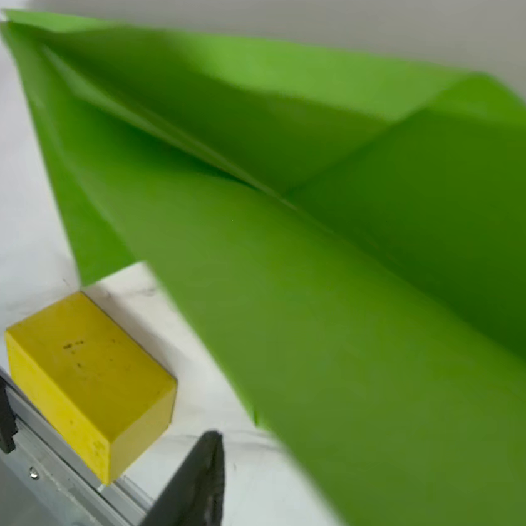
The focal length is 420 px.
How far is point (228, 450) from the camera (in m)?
0.154
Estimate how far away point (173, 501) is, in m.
0.072
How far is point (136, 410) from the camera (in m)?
0.145
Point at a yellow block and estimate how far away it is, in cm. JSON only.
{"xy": [89, 375], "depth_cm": 14.9}
